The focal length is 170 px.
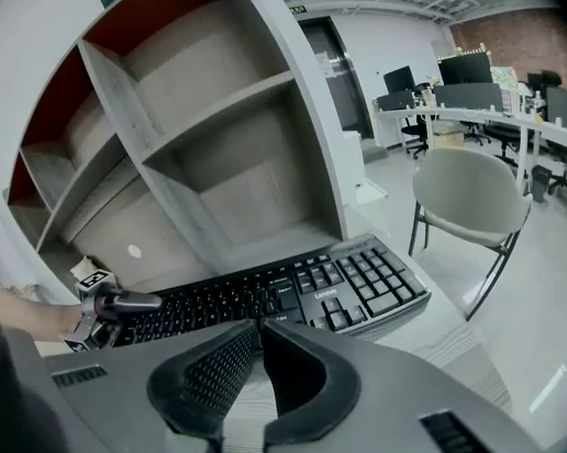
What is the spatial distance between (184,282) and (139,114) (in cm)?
37.8

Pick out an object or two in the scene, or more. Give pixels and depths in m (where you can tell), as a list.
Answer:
- keyboard (286, 291): 0.216 m
- light chair (473, 202)

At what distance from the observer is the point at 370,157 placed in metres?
2.265

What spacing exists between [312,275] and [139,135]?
1.109 ft

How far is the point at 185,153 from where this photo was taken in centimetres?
27.6

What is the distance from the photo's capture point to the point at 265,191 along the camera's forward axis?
346 mm

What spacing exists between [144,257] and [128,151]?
35.2 cm

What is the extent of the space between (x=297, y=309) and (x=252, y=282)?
0.087 meters

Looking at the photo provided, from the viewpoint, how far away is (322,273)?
0.728 ft

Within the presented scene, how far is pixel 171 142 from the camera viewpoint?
180mm

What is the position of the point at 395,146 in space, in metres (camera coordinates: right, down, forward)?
(1.874, -1.334, 2.408)

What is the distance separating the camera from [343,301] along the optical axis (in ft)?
0.590

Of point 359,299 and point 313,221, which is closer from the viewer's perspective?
point 359,299

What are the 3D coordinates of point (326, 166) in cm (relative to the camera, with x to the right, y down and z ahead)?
(5.9, -8.2, 21.8)

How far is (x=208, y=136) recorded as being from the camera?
0.889 ft

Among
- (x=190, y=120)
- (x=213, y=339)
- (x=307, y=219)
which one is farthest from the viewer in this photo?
(x=307, y=219)

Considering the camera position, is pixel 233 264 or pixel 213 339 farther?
pixel 233 264

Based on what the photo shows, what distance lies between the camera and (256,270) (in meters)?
0.263
